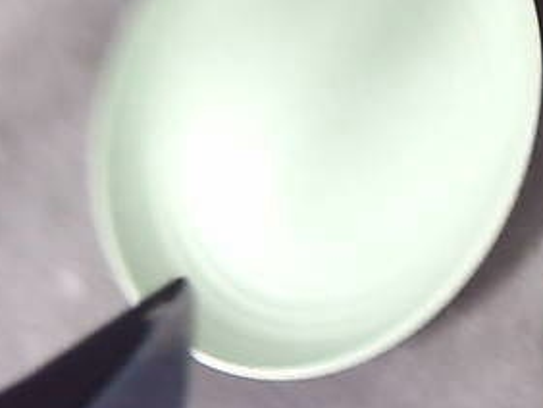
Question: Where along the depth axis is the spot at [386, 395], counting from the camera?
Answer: 30.7 centimetres

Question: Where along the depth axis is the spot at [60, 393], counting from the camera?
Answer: 9.7 centimetres

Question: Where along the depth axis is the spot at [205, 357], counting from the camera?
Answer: 31.6 centimetres

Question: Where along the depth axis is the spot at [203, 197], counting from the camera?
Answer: 37.0 centimetres

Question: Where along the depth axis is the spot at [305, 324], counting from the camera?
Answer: 31.6 centimetres

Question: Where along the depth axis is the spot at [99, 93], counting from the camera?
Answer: 43.5 centimetres

